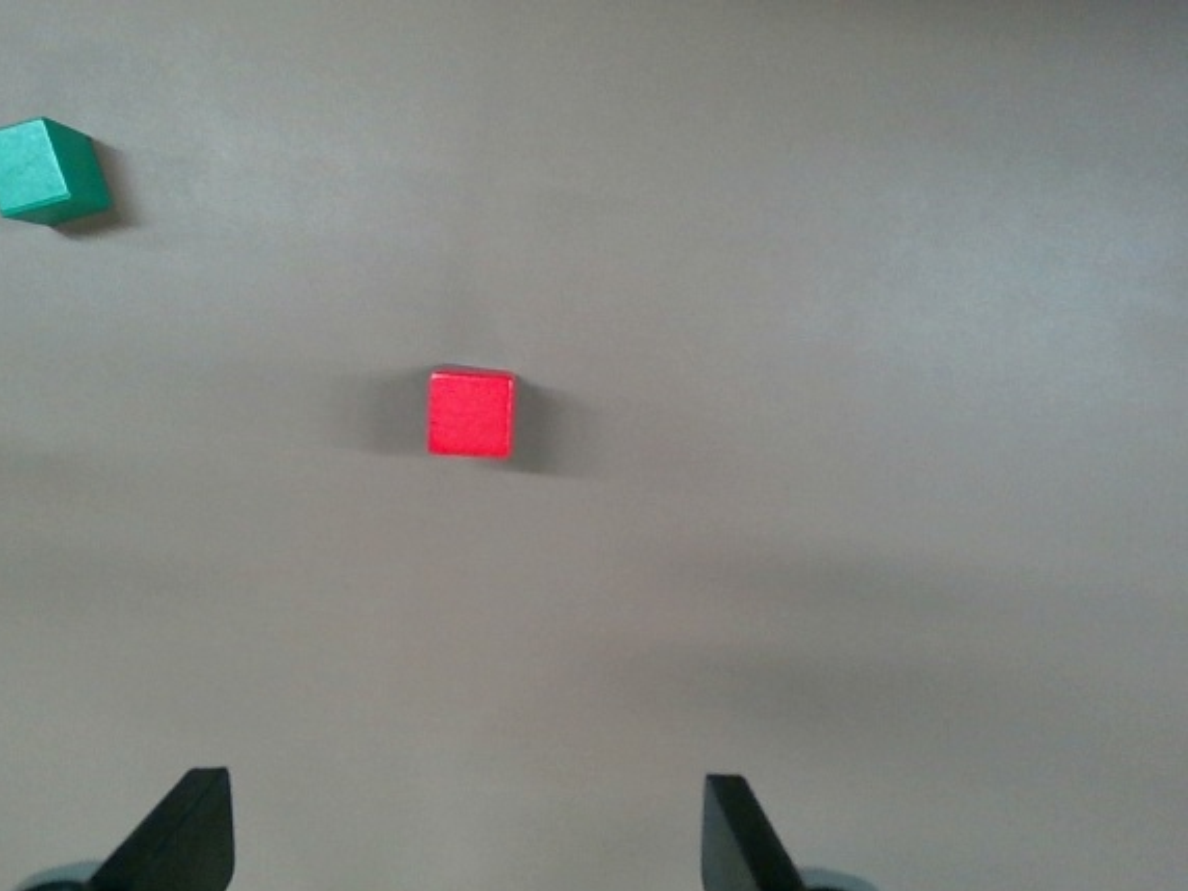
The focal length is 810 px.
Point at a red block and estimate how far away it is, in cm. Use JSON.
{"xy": [470, 403], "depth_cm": 50.8}
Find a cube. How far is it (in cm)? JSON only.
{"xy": [40, 167], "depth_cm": 49.3}
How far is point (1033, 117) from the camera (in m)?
0.525
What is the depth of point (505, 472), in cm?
58.1
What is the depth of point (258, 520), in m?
0.592
